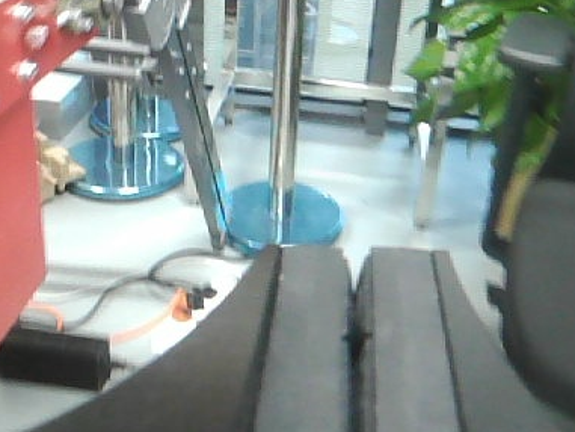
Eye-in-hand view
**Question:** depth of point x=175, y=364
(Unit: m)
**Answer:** 0.091

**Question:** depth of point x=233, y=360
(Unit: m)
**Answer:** 0.090

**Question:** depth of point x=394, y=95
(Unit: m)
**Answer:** 2.188

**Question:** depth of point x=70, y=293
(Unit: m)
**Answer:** 1.520

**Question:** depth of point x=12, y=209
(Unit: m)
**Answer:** 0.743

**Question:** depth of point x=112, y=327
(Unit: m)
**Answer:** 1.430

